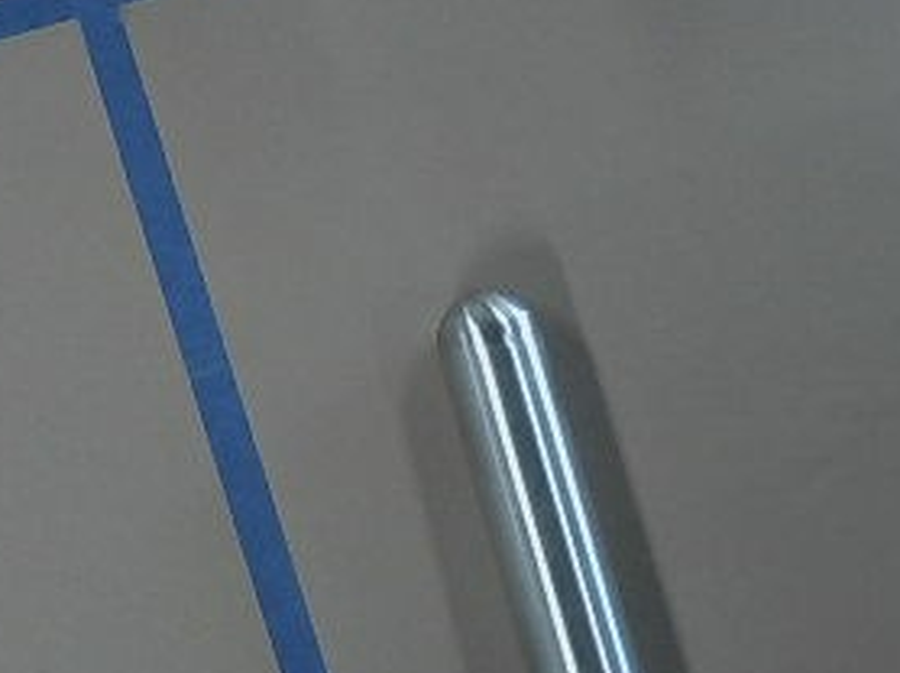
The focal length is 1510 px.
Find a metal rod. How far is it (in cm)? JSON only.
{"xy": [493, 354], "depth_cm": 34.2}
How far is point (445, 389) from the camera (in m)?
0.35
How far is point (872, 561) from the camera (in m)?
0.36
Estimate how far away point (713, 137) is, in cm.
36.5
